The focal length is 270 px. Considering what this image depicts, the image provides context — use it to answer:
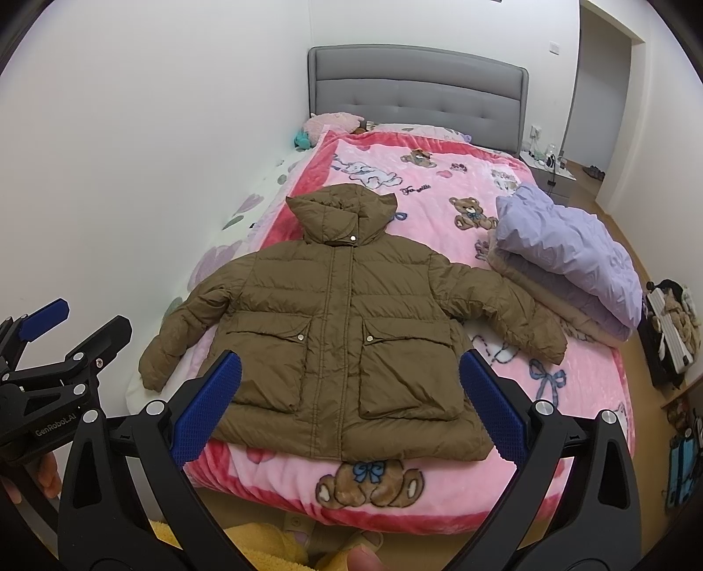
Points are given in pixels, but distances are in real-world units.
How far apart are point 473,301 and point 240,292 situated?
1.745 ft

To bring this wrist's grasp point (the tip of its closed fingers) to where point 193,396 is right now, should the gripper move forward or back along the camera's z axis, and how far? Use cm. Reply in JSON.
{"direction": "back", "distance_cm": 5.1}

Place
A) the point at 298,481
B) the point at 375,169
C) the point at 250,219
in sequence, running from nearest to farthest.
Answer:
1. the point at 298,481
2. the point at 250,219
3. the point at 375,169

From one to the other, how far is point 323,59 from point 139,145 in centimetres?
154.0

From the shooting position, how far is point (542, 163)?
1454 millimetres

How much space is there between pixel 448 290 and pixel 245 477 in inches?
23.57

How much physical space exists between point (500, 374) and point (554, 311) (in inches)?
11.08

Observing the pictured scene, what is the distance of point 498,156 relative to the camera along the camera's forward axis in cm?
134.7

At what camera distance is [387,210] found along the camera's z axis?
2.547ft

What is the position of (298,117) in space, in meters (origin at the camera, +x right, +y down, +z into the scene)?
(-0.339, -1.031, 1.501)

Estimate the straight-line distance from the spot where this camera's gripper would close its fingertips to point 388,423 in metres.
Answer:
0.357

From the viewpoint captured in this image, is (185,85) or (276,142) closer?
(185,85)

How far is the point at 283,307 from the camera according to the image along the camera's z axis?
58.4 centimetres

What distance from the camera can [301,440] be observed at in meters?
0.414

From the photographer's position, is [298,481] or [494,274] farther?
[494,274]

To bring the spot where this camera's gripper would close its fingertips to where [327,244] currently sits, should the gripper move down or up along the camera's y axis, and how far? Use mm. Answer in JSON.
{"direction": "up", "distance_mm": 127}

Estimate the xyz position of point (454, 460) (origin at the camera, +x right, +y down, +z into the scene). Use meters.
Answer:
(0.183, 0.323, 0.373)

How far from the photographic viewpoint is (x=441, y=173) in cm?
113.6

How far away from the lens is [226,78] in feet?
2.433

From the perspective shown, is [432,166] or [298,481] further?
[432,166]

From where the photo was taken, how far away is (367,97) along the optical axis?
5.040 feet

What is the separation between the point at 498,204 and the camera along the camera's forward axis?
687 mm

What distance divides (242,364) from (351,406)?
0.710ft

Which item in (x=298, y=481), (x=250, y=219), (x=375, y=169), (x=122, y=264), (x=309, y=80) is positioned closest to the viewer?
(x=298, y=481)

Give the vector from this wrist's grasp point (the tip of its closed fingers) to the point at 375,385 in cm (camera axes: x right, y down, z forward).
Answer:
(4.2, 15.4, 32.0)

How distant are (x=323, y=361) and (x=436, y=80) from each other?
1.818 metres

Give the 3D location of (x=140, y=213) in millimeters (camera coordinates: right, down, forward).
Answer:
(-569, -173, 553)
